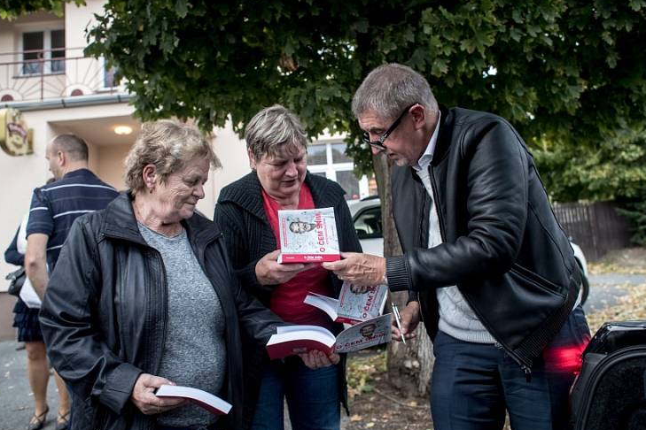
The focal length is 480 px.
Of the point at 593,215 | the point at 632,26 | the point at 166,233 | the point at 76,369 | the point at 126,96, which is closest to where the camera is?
the point at 76,369

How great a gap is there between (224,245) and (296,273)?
324 mm

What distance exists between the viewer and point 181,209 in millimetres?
1887

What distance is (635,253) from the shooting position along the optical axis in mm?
16332

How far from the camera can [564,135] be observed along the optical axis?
205 inches

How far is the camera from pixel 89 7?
36.3 feet

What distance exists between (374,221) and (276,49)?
388cm

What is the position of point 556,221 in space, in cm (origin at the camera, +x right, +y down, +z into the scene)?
(90, 3, 188)

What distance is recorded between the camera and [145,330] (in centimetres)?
169

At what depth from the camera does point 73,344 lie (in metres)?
1.63

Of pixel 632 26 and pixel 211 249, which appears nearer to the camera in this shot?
pixel 211 249

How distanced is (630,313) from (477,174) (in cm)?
795

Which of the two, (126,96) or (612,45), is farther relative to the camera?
(126,96)

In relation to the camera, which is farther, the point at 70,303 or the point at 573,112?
the point at 573,112

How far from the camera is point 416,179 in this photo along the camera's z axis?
2.06 metres

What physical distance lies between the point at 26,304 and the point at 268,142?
299 centimetres

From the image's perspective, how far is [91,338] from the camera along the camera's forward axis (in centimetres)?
165

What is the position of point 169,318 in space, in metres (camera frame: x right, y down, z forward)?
(-0.57, 0.38, 1.77)

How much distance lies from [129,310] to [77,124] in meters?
10.1

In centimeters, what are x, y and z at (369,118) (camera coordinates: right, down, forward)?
(18, -38, 190)

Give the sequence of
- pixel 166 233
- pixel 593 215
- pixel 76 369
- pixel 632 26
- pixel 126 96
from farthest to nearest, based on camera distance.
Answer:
pixel 593 215, pixel 126 96, pixel 632 26, pixel 166 233, pixel 76 369

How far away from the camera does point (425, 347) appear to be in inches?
176

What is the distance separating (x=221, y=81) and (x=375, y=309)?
10.3 ft
